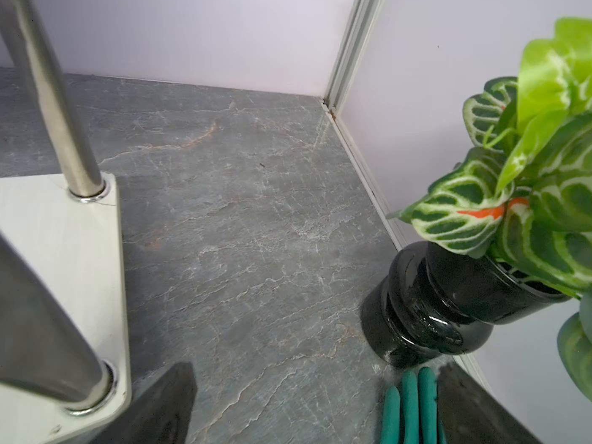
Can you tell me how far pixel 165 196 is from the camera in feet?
1.212

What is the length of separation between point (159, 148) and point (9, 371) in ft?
1.112

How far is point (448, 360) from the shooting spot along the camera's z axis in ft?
1.076

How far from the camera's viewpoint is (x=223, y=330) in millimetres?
292

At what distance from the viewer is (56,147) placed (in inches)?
9.17

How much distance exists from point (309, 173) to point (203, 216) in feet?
0.597

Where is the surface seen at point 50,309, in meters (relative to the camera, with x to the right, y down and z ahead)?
(-0.101, 0.034, 0.124)

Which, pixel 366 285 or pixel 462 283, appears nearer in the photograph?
pixel 462 283

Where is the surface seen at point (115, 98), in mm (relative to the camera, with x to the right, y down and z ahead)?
(-276, -177, 452)

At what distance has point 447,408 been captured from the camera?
0.281 ft

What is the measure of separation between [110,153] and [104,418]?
30.9cm

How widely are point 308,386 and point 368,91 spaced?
470mm

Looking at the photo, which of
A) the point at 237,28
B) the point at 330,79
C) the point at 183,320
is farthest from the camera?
the point at 330,79

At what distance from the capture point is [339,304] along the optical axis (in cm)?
34.1

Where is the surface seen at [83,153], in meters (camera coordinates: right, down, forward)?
(-0.171, -0.052, 0.240)

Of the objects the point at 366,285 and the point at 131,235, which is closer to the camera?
the point at 131,235

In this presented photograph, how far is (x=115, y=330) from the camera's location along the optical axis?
212 mm

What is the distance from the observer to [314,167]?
47.5cm

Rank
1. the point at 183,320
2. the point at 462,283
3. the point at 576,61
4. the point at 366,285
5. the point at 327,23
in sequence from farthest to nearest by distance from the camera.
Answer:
the point at 327,23 → the point at 366,285 → the point at 183,320 → the point at 462,283 → the point at 576,61

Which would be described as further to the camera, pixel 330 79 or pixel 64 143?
pixel 330 79

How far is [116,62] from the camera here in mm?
468

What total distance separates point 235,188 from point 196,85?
243mm

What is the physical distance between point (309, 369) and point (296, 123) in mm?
399
